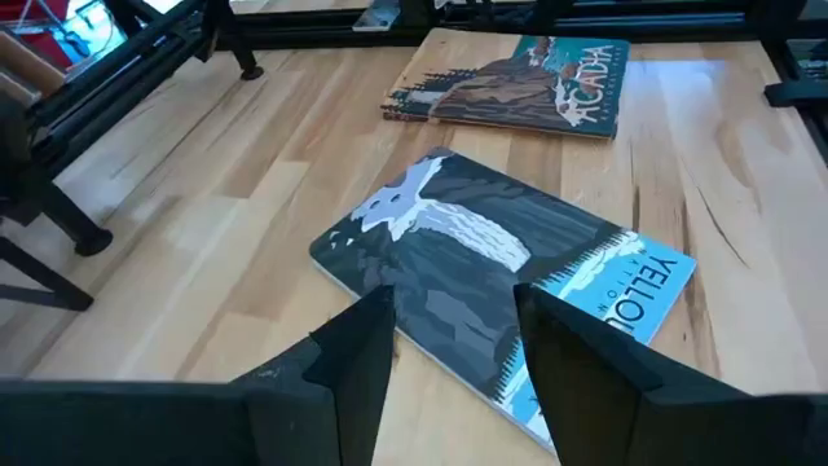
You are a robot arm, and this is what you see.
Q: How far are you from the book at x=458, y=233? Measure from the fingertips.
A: I estimate 19.9 centimeters.
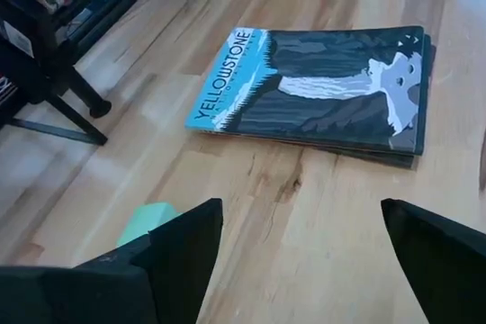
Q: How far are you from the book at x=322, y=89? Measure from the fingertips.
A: I estimate 20.8 centimeters.
